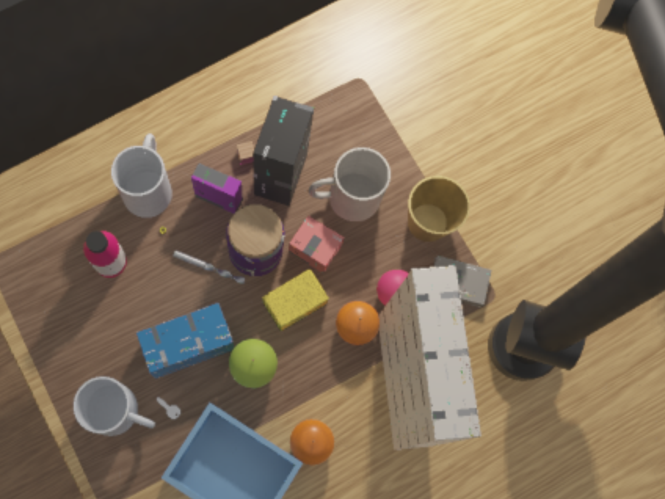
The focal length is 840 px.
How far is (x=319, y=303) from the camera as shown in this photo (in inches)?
49.82

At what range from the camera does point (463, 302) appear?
4.312ft

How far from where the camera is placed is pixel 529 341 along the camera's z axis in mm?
1162

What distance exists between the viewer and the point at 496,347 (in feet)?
4.171

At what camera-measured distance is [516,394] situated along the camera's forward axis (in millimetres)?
1291

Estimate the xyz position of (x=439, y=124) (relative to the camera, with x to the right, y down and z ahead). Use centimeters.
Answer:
(17.3, -20.3, 139.8)

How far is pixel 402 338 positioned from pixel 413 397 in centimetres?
8.2

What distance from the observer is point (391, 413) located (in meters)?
1.249

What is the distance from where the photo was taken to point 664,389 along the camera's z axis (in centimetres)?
131.2

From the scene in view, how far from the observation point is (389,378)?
1237 mm

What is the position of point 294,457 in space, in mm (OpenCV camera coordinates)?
(-56, 296, 1190)

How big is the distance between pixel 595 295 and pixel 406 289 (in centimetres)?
21.7

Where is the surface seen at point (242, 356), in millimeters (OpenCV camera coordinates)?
(-131, 156, 1207)

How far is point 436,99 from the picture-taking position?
1.410 m
